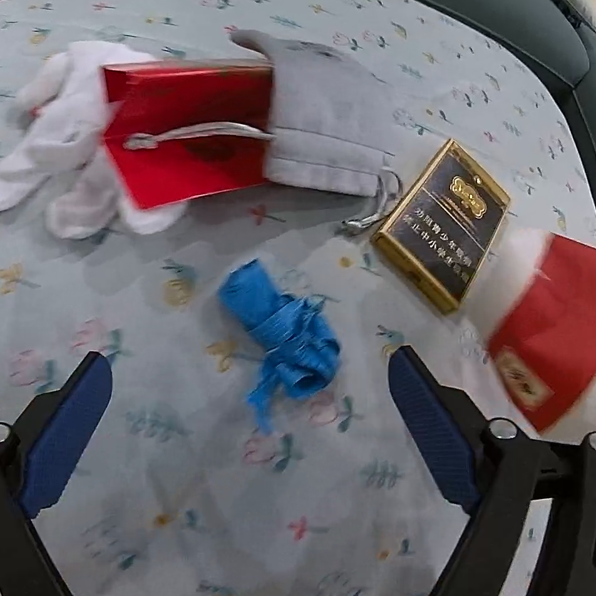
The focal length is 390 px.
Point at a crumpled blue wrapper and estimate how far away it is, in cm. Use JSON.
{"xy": [284, 332], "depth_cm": 13.7}
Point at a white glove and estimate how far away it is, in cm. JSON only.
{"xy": [52, 158], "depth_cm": 14.6}
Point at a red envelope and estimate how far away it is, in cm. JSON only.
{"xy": [190, 143], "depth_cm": 15.3}
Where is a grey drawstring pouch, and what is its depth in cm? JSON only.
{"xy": [328, 126], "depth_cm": 15.2}
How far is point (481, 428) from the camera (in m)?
0.069
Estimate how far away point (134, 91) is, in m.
0.121
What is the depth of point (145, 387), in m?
0.135
